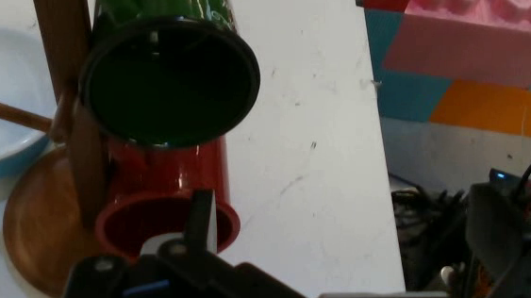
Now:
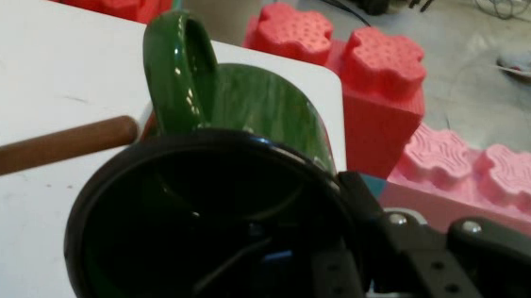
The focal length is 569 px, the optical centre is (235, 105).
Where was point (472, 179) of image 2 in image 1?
[485, 0]
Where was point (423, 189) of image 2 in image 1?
[438, 16]
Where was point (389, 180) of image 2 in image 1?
[406, 12]
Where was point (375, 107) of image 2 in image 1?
out of view
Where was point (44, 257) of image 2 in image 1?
hidden
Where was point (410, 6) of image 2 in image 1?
out of view
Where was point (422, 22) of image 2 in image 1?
out of view
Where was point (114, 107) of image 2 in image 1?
out of view
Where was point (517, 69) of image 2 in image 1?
out of view
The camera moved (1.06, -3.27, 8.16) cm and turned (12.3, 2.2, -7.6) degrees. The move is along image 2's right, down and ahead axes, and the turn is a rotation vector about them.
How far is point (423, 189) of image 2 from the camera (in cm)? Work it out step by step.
Same point in image 1: (438, 16)
Lens distortion: small
With the camera's turn undone = (438, 16) rotated by (-12.3, -2.2, 7.6) degrees = (414, 165)
Disparity in y = 165 − 189 = -24 px
Pixels from centre = 165 − 105 = 60 px
Depth = (focal length × move down − pixels from centre × move ahead) ÷ disparity = (569 × (-3.27) − 60 × 8.16) ÷ (-24) = (-1860.63 − 489.6) ÷ (-24) = -2350.23 ÷ (-24) = 97.9 cm
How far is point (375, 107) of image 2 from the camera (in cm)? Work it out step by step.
Same point in image 1: out of view, so can't triangulate
Estimated depth ≈ 86.1 cm
